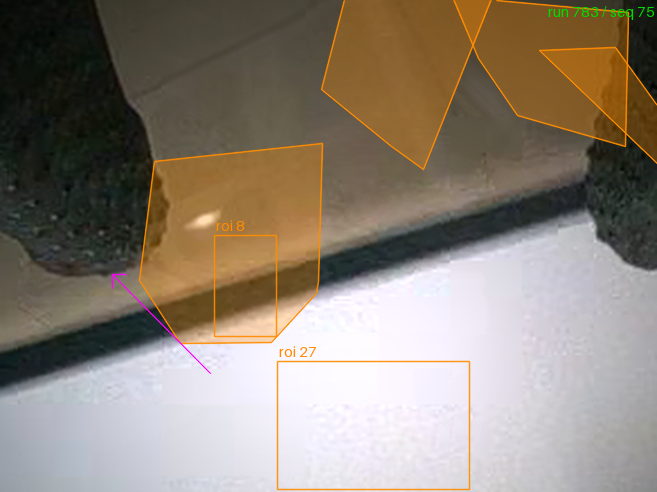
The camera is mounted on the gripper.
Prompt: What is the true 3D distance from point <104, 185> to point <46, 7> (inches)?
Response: 0.7

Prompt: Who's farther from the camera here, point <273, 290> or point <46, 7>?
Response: point <273, 290>

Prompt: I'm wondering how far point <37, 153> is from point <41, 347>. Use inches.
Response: 9.8

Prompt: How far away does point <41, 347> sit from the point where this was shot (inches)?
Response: 12.6

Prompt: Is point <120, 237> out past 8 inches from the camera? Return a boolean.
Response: False

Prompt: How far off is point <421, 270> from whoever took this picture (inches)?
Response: 12.8

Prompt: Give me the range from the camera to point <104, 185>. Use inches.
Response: 3.8

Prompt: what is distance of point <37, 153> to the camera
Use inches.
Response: 3.3

